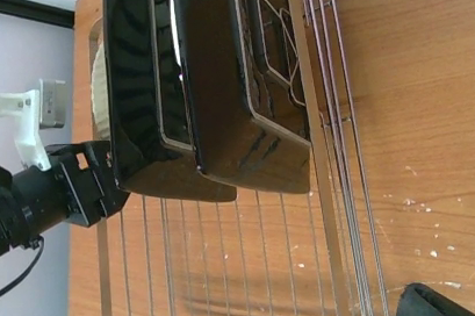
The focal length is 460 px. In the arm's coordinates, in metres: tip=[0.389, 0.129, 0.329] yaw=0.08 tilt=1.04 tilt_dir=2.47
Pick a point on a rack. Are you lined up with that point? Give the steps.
Rack: pixel (252, 296)
Going straight down, the gripper lands: right of the image
Error right in the image ≈ -0.276 m
Error up in the image ≈ -0.079 m
Image right, in the arm's axes = (cos(yaw), sin(yaw)) = (cos(0.08), sin(0.08)) = (0.997, 0.080)
Image up, in the arm's axes = (-sin(yaw), cos(yaw)) = (-0.080, 0.997)
Move = error right × image right + error up × image up = -0.276 × (0.997, 0.080) + (-0.079) × (-0.080, 0.997) = (-0.269, -0.101) m
Goal = tip + move = (0.389, 0.129) + (-0.269, -0.101) = (0.120, 0.028) m
Length of the move = √((-0.269)² + (-0.101)²) = 0.287 m
Lined up (within 0.02 m)? 0.287 ≥ 0.02, so no
